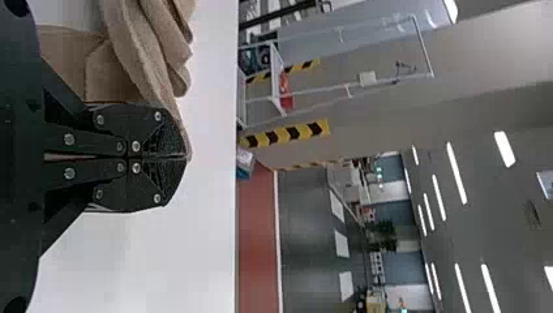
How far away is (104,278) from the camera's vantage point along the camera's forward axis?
0.31 meters

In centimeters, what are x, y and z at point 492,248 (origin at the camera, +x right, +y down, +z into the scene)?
(342.8, 151.1, 454.5)

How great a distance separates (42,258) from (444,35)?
2620mm

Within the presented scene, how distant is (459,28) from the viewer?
7.035ft

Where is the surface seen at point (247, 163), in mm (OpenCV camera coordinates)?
(-272, 68, 2298)

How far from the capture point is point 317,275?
4.39 metres

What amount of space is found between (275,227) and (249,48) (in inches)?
75.55

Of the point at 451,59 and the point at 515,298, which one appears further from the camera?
the point at 515,298

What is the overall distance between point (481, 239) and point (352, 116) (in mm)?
4466

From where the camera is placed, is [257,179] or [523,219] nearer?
[257,179]

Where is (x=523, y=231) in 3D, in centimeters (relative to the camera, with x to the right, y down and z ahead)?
(297.9, 93.5, 344.4)

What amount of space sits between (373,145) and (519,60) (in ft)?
3.89

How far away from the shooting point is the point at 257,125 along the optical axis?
2.48 meters

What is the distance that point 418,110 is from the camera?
2.08m

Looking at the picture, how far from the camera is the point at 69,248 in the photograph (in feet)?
0.92

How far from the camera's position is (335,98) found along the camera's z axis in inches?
92.01

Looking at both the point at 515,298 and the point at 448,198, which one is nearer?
the point at 515,298

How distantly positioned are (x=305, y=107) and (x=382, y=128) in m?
0.66

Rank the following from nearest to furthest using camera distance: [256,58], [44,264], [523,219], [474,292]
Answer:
1. [44,264]
2. [256,58]
3. [523,219]
4. [474,292]

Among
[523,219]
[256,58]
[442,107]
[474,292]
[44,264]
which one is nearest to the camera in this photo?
[44,264]

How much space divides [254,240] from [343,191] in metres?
6.18

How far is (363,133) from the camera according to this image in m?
2.39

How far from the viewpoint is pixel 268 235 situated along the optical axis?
2796 millimetres
